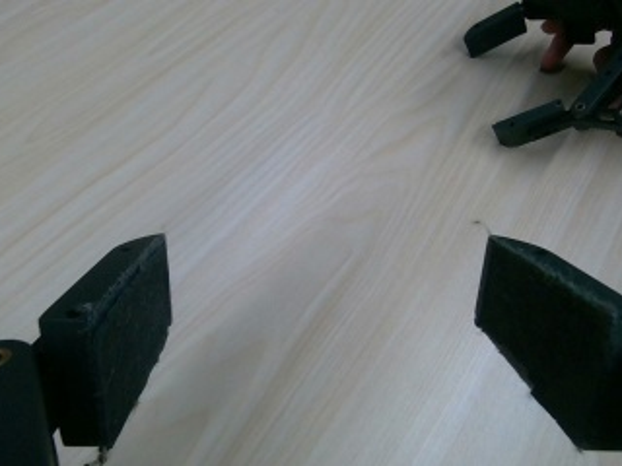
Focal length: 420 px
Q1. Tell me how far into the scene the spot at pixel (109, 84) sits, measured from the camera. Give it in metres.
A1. The depth is 0.269m.

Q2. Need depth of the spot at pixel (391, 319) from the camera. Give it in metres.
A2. Roughly 0.227m.

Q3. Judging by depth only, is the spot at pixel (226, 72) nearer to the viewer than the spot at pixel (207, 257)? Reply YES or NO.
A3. NO.

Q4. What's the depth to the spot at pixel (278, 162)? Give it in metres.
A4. Roughly 0.261m.

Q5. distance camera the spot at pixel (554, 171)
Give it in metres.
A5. The camera is 0.292m from the spot at pixel (554, 171).

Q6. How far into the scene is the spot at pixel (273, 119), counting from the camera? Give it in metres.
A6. I'd say 0.276m.

